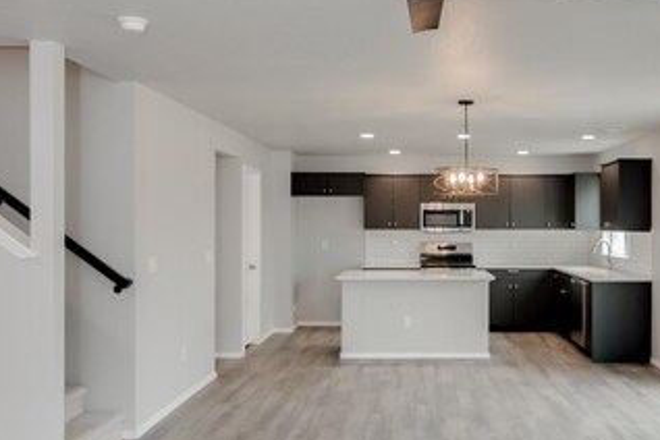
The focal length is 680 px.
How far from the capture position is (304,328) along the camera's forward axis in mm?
9376

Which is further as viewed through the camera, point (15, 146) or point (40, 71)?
point (15, 146)

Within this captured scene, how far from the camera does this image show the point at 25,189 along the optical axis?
471 cm

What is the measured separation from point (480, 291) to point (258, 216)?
3.01 m

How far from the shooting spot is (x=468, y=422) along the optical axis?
492 cm

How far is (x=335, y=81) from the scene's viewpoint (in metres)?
4.58

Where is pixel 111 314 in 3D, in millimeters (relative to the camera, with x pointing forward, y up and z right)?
(4863, -643, -1453)

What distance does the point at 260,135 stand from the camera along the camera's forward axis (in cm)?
770

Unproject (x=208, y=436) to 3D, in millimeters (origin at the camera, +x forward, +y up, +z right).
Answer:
(4789, -1480, -806)

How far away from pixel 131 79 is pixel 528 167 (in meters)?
6.18

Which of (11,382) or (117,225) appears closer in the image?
(11,382)

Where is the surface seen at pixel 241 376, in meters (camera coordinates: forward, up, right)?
(6.62, -1.49, -0.81)

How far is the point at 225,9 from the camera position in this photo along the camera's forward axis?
10.3 feet

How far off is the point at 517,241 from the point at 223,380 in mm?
4881

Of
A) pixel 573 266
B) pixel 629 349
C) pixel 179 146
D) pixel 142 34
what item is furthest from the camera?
pixel 573 266

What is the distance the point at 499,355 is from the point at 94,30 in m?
5.35

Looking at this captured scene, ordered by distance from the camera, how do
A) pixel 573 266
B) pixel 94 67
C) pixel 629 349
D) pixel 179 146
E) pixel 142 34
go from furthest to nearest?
pixel 573 266
pixel 629 349
pixel 179 146
pixel 94 67
pixel 142 34

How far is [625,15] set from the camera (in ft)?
9.81

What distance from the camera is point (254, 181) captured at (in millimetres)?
8558

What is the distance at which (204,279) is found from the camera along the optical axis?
6.30m

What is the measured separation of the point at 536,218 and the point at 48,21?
7.13 metres

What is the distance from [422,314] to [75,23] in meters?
4.78

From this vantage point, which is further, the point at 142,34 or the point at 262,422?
the point at 262,422
